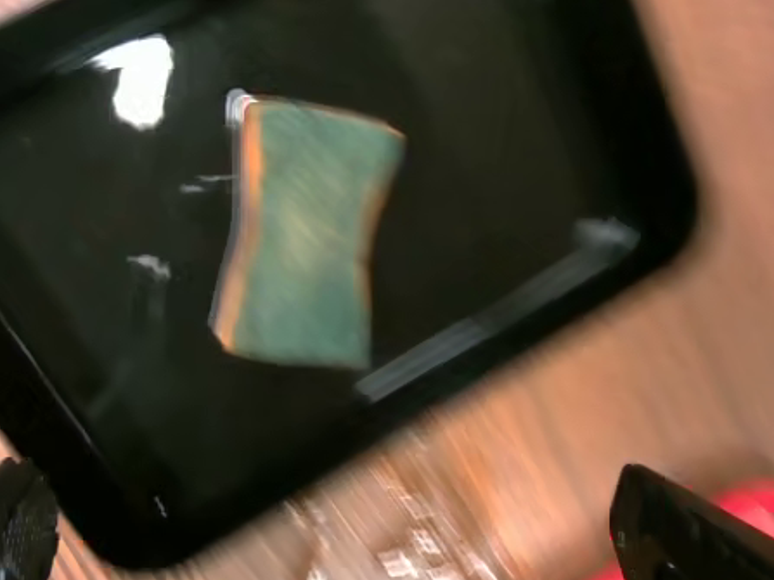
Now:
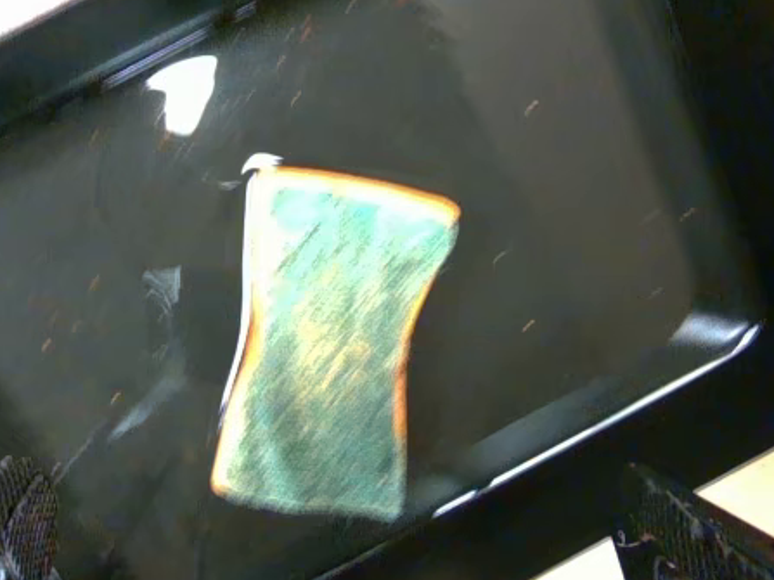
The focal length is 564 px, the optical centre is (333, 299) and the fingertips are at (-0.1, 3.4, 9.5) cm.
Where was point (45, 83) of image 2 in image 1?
[80, 37]
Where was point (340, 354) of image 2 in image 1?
[319, 240]
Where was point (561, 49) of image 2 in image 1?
[470, 13]
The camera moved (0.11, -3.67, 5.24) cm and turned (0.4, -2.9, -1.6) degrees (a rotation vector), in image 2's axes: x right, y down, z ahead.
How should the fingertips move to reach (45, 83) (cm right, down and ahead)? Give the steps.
Same point in image 1: (80, 37)
Lens distortion: small
Without the rotation = (80, 37) rotated by (-0.4, 2.9, 1.6) degrees = (121, 41)
Parallax in x = 121 - 45 = 76 px
Pixels from centre = 121 - 333 = -212 px
Depth = (focal length * move right - pixels from centre * move ahead) / parallax = (564 * 0.11 - (-212) * 5.24) / 76 = (62.04 - (-1110.88)) / 76 = 1172.92 / 76 = 15.4 cm
Right of the camera ≈ -8.0 cm
Down from the camera ≈ -6.0 cm
Offset = (right, down, depth) - fingertips = (-8.0, -6.0, 15.4) - (-0.1, 3.4, 9.5) = (-7.9, -9.4, 5.9) cm
Between the fingers? no
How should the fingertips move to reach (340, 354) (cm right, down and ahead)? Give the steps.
Same point in image 1: (319, 240)
Lens distortion: small
Without the rotation = (319, 240) rotated by (-0.4, 2.9, 1.6) degrees = (349, 244)
Parallax in y = 244 - 354 = -110 px
Pixels from centre = 244 - 299 = -55 px
Depth = (focal length * move down - pixels from centre * move ahead) / parallax = (564 * (-3.67) - (-55) * 5.24) / (-110) = (-2069.88 - (-288.2)) / (-110) = -1781.68 / (-110) = 16.2 cm
Right of the camera = (x - centre x) * depth / focal length = (340 - 333) * 16.2 / 564 = 0.2 cm
Down from the camera = (y - centre y) * depth / focal length = (354 - 299) * 16.2 / 564 = 1.6 cm
Offset = (right, down, depth) - fingertips = (0.2, 1.6, 16.2) - (-0.1, 3.4, 9.5) = (0.3, -1.8, 6.7) cm
Between the fingers? no
